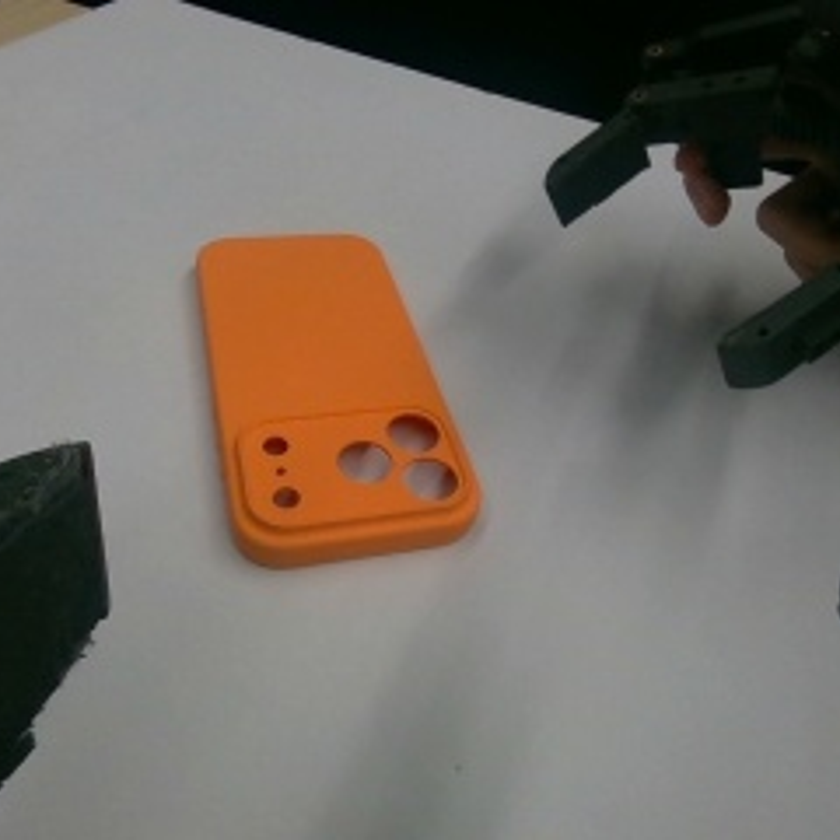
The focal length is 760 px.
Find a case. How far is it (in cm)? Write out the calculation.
Pixel: (337, 397)
Opposite edges: (216, 410), (433, 376)
Size in pixels = sqrt((433 - 216)**2 + (410 - 376)**2) = 220 px
Actual size ~ 7.5 cm
Distance = focal length * actual size / size in pixels = 760 * 7.5 / 220 = 25.9 cm
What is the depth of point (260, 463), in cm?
22.5
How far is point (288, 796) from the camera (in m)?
0.175
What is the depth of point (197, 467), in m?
0.238
